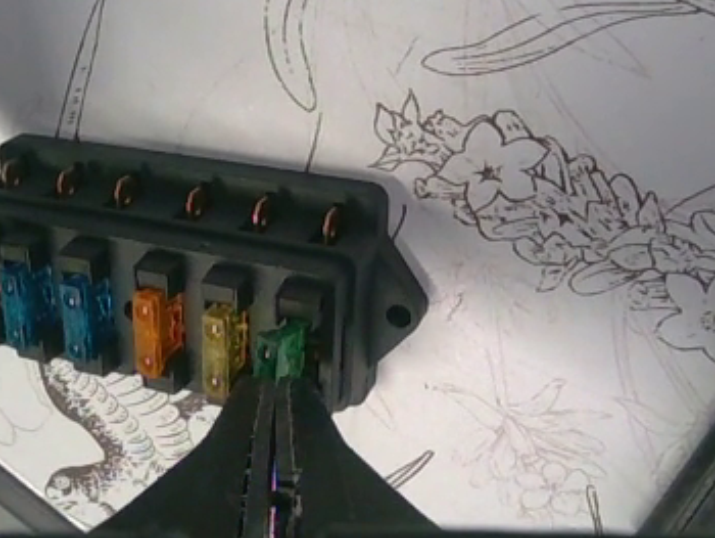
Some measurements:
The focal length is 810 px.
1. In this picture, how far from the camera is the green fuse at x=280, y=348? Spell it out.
Fifteen centimetres.
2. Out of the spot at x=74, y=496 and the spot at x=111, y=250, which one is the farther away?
The spot at x=74, y=496.
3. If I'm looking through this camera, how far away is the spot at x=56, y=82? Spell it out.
Eighteen centimetres.
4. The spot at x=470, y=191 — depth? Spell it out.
Seventeen centimetres.
